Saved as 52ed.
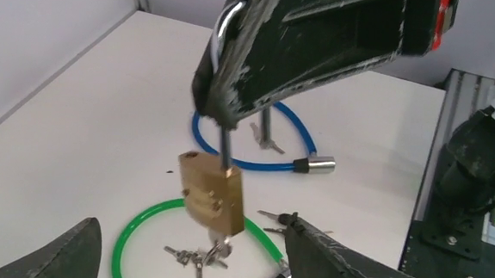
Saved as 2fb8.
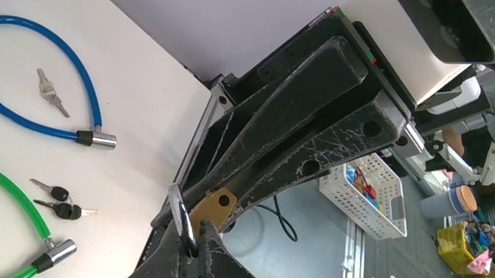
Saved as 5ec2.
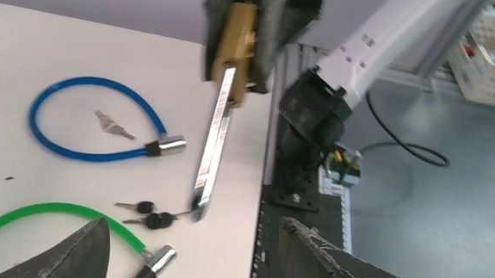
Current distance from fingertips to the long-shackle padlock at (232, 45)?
69 millimeters.
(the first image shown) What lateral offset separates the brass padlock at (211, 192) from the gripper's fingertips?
Right by 6 millimeters.
